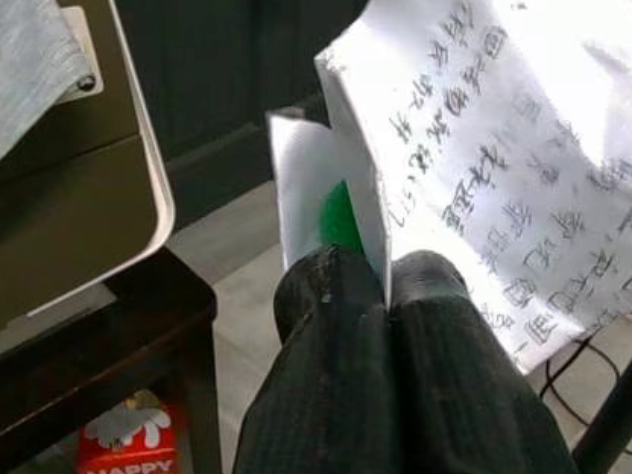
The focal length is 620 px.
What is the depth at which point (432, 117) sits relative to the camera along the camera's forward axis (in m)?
0.107

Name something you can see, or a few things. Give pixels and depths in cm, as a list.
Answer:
- paper (558, 178): 10.4 cm

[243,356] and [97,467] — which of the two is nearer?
[97,467]

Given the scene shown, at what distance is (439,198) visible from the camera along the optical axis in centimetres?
11.2

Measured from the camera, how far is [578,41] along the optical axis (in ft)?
0.332

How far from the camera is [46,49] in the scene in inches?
12.04

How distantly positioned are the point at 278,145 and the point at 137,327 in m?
0.420

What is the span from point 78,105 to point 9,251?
9.2cm

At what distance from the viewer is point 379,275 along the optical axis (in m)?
0.095

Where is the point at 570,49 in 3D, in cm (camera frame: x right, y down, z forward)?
(4.2, -3.1, 10.1)

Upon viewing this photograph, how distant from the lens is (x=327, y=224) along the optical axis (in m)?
0.113

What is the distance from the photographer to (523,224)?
0.111 metres

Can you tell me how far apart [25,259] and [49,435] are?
184mm

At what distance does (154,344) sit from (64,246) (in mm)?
148

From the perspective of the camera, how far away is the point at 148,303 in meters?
0.522

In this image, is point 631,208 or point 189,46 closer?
point 631,208

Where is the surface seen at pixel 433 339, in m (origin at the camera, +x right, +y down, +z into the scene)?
(0.014, 0.012, 0.070)
